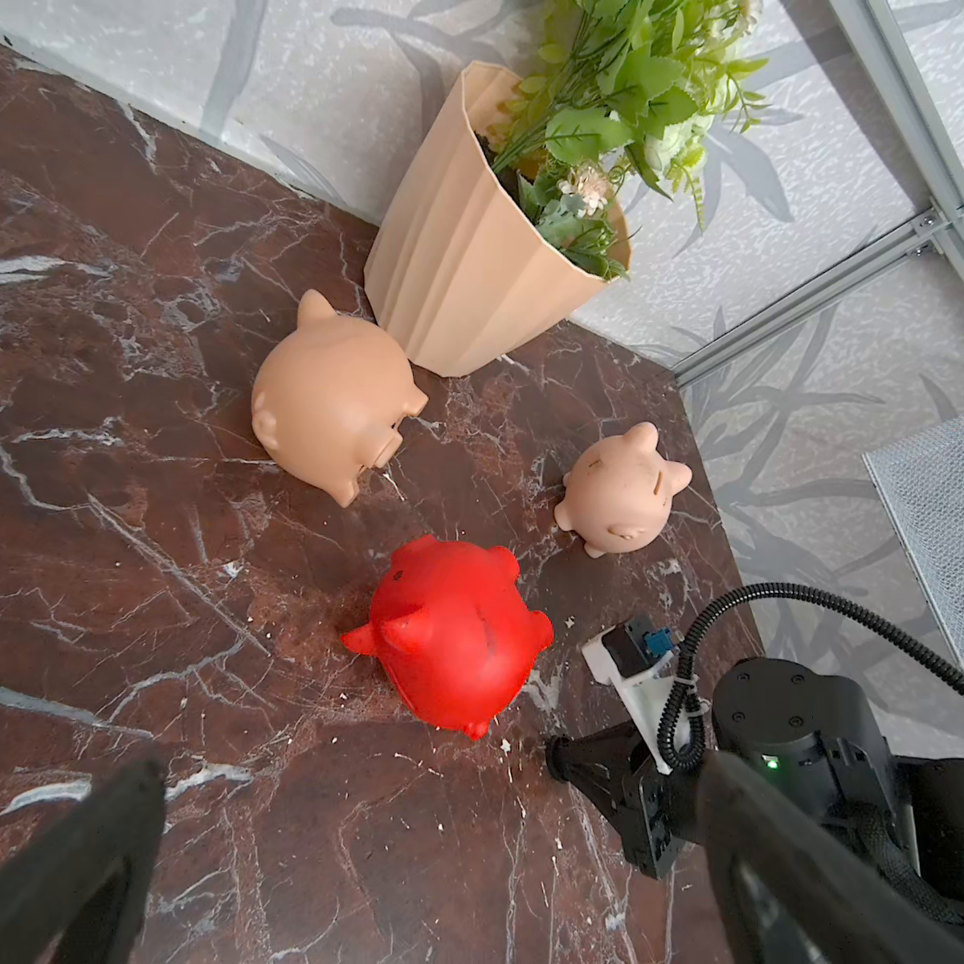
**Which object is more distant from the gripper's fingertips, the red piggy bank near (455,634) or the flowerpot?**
flowerpot

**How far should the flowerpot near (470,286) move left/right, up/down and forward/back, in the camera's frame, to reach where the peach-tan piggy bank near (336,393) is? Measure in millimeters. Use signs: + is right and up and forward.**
(-91, -93, -92)

